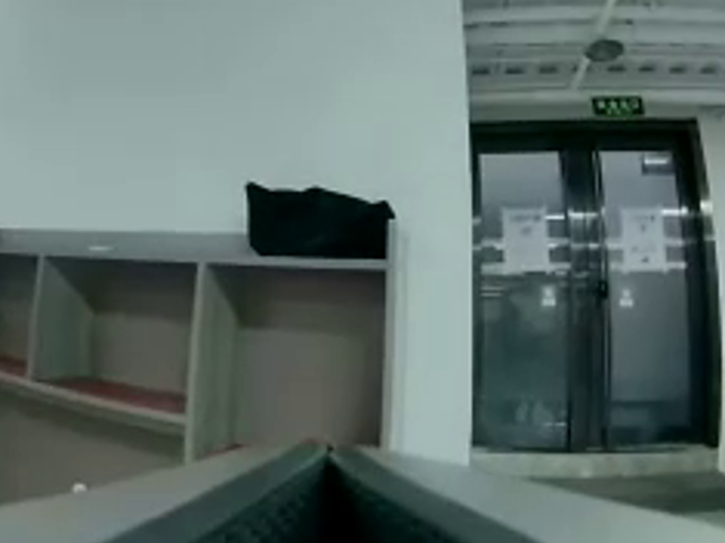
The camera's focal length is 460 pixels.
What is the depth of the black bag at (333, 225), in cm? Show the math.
Actual size ≈ 20.1 cm
Endpoints: (248, 218), (387, 230)
Size in the image = sqrt((387 - 248)^2 + (230 - 218)^2) = 140 px
Depth = focal length * actual size / size in the image = 460 * 20.1 / 140 = 66.0 cm
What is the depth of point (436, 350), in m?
0.63
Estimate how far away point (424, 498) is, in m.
0.08
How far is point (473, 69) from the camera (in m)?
3.09
